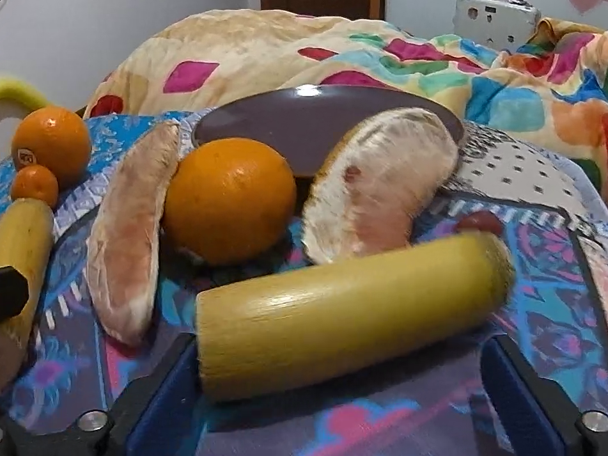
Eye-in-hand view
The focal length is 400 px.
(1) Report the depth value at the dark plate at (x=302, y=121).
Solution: Looks like 0.305 m.
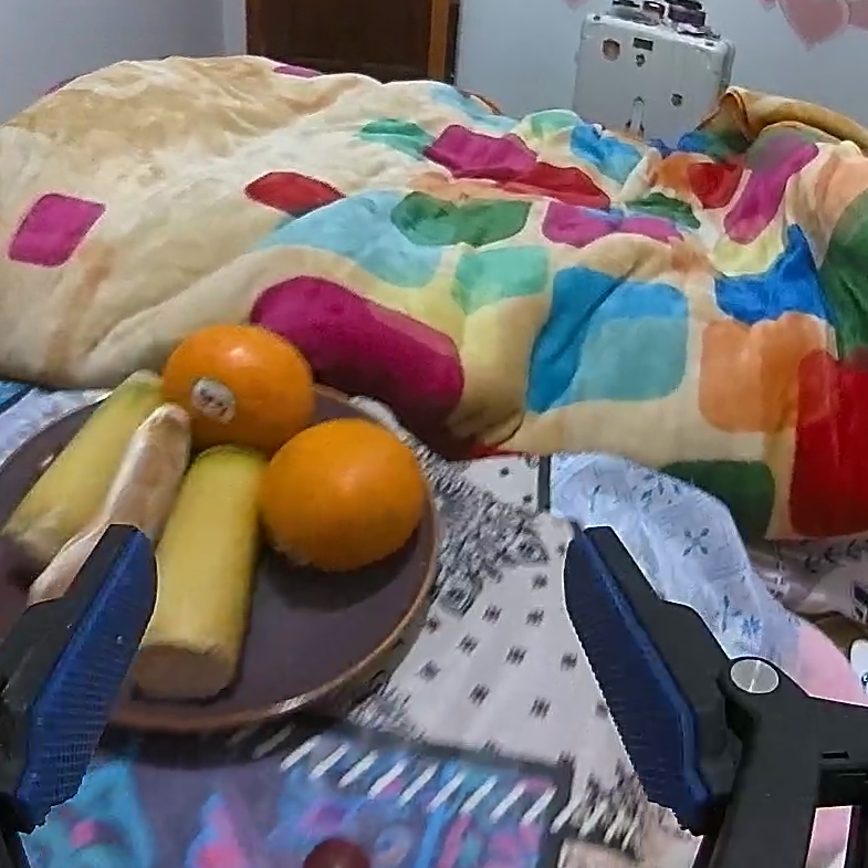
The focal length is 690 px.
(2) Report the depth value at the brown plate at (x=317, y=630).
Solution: Looks like 0.234 m.
